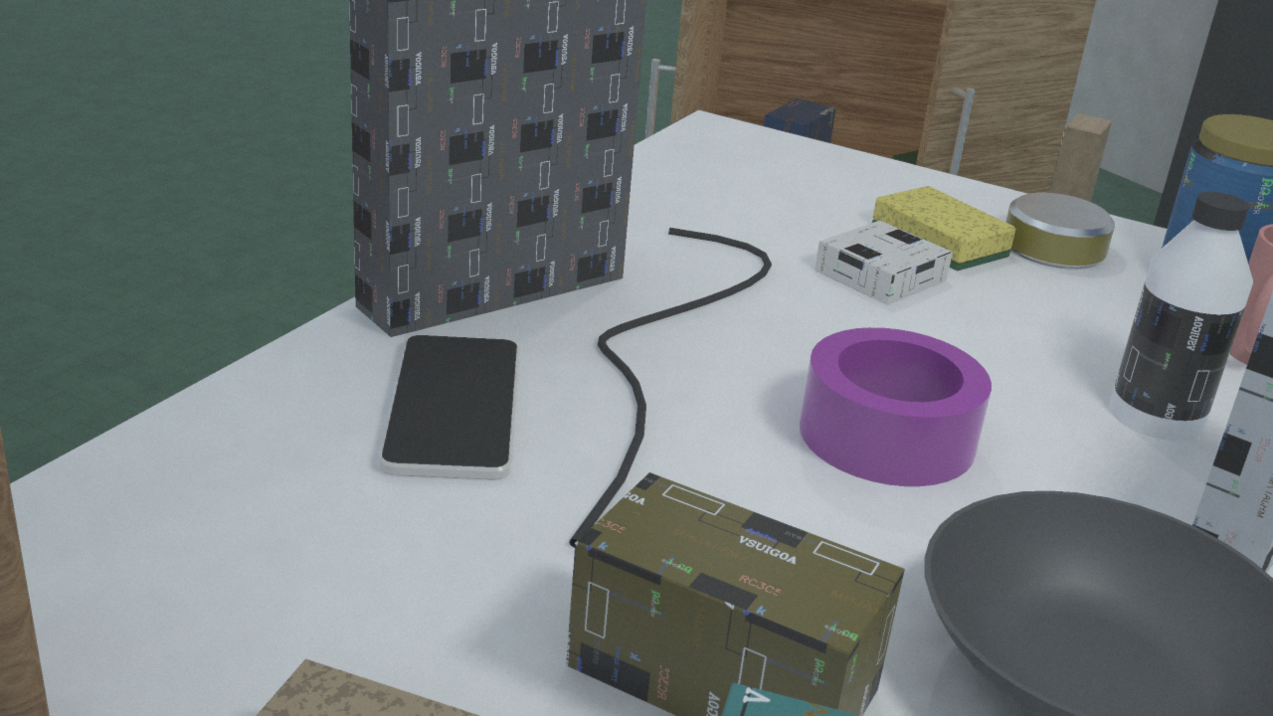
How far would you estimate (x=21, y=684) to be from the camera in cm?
53.7

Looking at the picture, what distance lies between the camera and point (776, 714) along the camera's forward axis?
43.8 cm

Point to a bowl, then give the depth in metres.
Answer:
(1103, 608), 0.700 metres

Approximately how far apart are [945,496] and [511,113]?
1.204 feet

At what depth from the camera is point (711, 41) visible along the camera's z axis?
6.656ft

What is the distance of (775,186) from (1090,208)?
0.877 feet

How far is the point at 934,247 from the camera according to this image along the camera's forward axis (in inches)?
41.12

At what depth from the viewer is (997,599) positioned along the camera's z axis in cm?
69.2

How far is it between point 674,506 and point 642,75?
13.269 feet

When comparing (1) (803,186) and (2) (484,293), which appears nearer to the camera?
(2) (484,293)

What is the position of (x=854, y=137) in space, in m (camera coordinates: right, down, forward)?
(0.367, -0.370, 2.272)

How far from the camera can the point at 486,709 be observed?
606 mm

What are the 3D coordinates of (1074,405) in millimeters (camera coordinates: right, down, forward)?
(291, 31, 896)

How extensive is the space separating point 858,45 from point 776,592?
175.7cm

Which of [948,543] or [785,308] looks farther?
[785,308]

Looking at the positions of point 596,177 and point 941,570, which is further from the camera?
point 596,177

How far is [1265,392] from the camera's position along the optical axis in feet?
2.23

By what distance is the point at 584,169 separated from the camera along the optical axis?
0.94 metres
